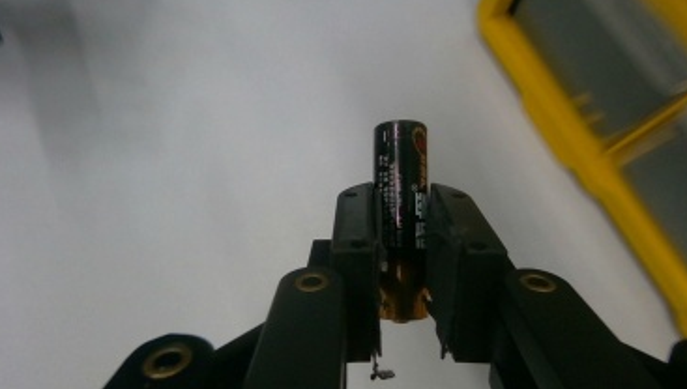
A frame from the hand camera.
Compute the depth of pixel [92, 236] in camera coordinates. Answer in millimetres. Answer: ~253 millimetres
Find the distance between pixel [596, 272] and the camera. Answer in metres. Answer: ~0.251 metres
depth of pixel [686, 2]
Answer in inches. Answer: ~6.6 inches
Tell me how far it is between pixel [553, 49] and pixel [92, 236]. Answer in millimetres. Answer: ~311 millimetres
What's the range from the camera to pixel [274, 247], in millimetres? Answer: ~253 millimetres
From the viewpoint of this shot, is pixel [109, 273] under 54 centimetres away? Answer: yes
